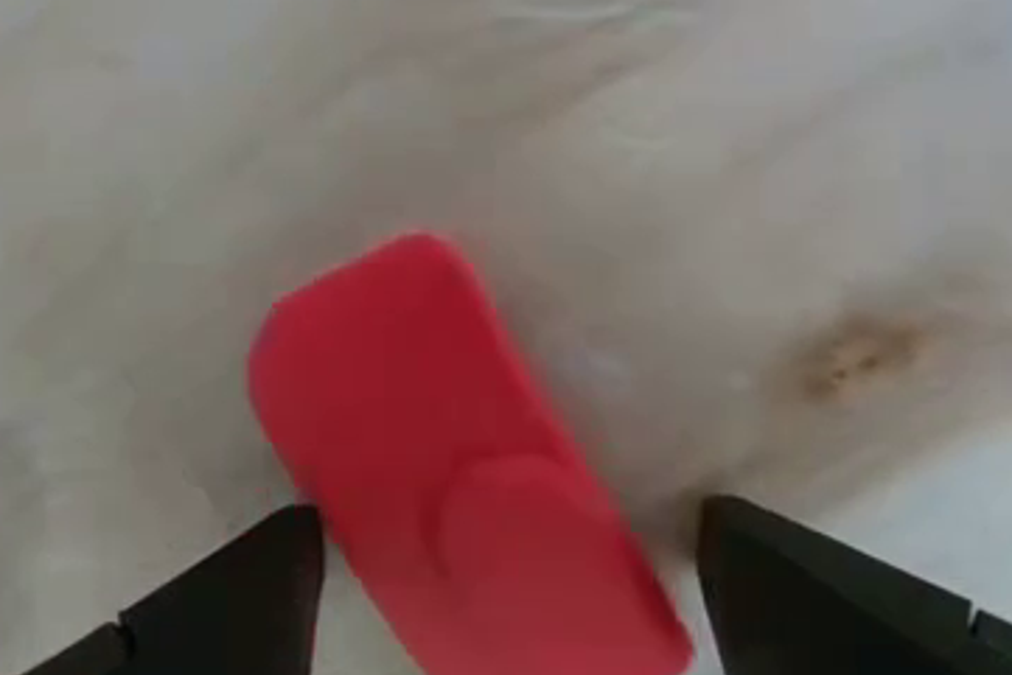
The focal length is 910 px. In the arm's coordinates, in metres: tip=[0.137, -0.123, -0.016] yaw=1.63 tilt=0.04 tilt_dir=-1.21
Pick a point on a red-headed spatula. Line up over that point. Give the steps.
Red-headed spatula: pixel (463, 519)
Where the gripper would land: (497, 531)
Error right in the picture ~ -0.004 m
Error up in the picture ~ 0.004 m
Picture right, in the arm's axes = (cos(yaw), sin(yaw)) = (cos(1.63), sin(1.63)) = (-0.059, 0.998)
Picture up, in the arm's axes = (-sin(yaw), cos(yaw)) = (-0.998, -0.059)
Move = error right * picture right + error up * picture up = -0.004 * (-0.059, 0.998) + 0.004 * (-0.998, -0.059) = (-0.004, -0.004) m
Target = tip + move = (0.137, -0.123) + (-0.004, -0.004) = (0.133, -0.127) m
Distance to move = sqrt((-0.004)**2 + (-0.004)**2) = 0.006 m
Lined up to begin with (within 0.02 m)? 0.006 < 0.02, so yes
